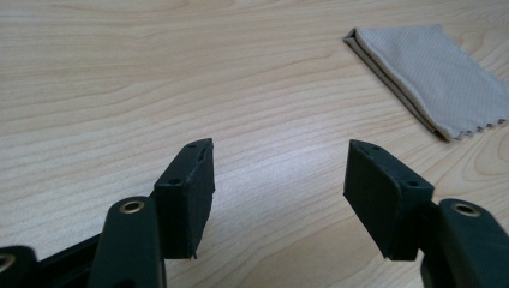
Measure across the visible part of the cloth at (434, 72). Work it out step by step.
Real size: about 13.0 cm
Opposite edges: (390, 28), (489, 127)
Size in the image = sqrt((489 - 390)^2 + (127 - 28)^2) = 140 px
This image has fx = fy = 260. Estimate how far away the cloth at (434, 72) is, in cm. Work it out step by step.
Distance = focal length * real size / size in the image = 260 * 13.0 / 140 = 24.1 cm
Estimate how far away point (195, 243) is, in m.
0.076
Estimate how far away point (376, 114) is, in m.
0.182
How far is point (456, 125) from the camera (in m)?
0.189
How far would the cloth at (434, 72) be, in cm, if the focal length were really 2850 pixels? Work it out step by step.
Distance = focal length * real size / size in the image = 2850 * 13.0 / 140 = 264.6 cm
